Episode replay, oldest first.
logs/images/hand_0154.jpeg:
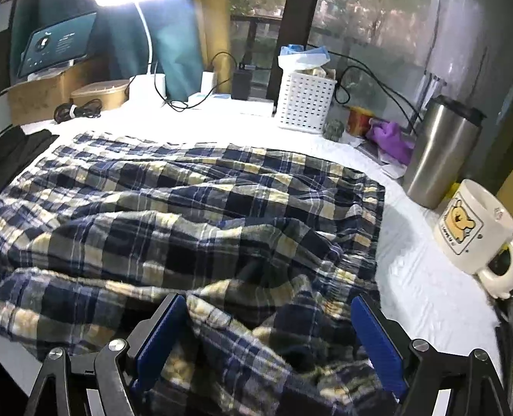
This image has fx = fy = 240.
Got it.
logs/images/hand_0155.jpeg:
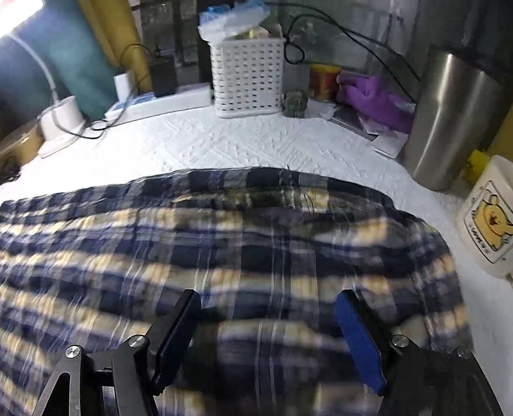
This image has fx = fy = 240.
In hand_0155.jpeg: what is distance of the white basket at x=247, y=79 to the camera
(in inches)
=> 10.8 inches
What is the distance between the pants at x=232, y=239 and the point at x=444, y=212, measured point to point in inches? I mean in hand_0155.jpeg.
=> 8.1 inches
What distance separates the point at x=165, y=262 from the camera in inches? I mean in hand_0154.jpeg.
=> 5.5 inches
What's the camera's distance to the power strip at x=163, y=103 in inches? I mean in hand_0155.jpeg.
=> 13.0 inches
